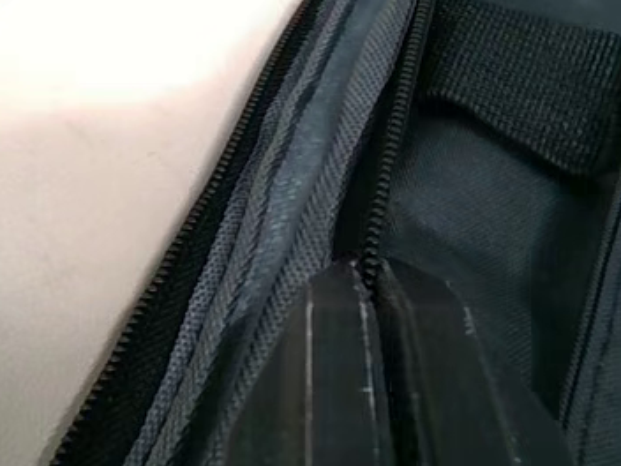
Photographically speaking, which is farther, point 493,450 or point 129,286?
point 129,286

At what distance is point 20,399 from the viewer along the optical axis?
0.297 feet

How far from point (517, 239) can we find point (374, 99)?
0.113 ft

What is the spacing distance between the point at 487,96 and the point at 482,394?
0.262 feet

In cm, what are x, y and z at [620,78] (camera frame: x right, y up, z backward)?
(6.2, 3.1, -13.8)

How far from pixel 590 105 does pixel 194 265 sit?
0.083 metres

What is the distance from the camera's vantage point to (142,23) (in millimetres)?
134

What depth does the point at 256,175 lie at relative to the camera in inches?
4.75

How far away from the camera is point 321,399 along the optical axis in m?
0.064

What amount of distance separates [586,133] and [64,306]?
0.099m

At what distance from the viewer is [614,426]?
4.16 inches

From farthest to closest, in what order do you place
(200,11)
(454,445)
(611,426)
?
(200,11)
(611,426)
(454,445)

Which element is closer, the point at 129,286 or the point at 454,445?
the point at 454,445

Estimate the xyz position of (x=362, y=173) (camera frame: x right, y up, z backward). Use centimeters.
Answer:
(0.8, 0.9, -11.0)

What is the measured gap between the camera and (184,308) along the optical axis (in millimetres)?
105

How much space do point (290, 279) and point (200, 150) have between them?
0.036 meters

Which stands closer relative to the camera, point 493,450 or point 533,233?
point 493,450

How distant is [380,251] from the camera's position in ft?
0.362

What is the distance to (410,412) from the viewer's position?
0.065 meters

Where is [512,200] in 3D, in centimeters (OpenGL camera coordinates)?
(3.6, 0.6, -12.4)

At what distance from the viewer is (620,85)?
0.137m

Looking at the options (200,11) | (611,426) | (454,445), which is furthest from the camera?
(200,11)

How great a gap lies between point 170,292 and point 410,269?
0.037 m
